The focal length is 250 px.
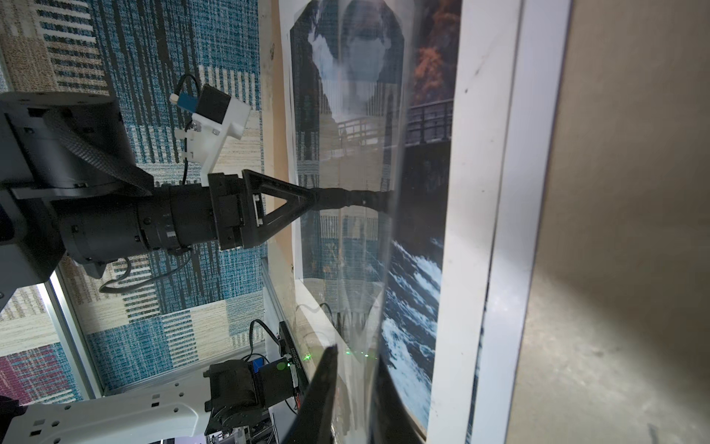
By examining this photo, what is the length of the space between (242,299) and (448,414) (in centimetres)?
69.3

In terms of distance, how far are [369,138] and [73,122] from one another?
203 millimetres

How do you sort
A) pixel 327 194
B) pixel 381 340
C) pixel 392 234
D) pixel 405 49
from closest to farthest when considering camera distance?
1. pixel 405 49
2. pixel 392 234
3. pixel 381 340
4. pixel 327 194

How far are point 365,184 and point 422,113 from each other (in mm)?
69

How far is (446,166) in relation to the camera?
0.126 m

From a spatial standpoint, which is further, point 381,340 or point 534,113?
point 381,340

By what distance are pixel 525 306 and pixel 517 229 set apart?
0.030 meters

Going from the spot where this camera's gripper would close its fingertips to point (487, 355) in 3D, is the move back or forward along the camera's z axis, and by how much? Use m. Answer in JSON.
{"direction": "forward", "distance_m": 0.026}

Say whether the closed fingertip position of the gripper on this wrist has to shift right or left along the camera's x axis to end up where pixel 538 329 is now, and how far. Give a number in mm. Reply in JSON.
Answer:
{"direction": "right", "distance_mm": 76}

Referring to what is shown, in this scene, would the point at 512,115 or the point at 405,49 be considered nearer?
the point at 512,115

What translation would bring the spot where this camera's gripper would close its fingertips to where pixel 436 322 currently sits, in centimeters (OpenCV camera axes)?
(5.1, 0.6, 5.1)

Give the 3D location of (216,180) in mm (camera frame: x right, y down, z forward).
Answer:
(-118, -32, 220)

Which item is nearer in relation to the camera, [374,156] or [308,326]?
[374,156]

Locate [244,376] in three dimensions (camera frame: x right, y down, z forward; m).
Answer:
(-0.175, 0.243, 0.412)

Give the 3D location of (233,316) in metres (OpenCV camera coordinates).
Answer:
(-0.342, 0.266, 0.726)

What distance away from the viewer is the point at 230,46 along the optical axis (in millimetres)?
498

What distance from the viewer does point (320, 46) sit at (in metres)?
0.225

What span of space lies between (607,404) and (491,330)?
0.040m

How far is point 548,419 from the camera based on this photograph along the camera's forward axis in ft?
0.326

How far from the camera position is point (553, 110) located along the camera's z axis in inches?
3.41

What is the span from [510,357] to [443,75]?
125mm

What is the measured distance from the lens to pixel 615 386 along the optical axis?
0.081 metres

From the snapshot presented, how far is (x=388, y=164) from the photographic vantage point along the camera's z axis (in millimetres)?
163

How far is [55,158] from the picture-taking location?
0.171 metres

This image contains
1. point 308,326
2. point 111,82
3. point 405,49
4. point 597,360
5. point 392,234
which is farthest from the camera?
point 111,82

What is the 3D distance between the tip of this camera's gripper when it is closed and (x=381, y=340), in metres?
0.113

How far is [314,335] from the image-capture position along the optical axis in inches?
13.77
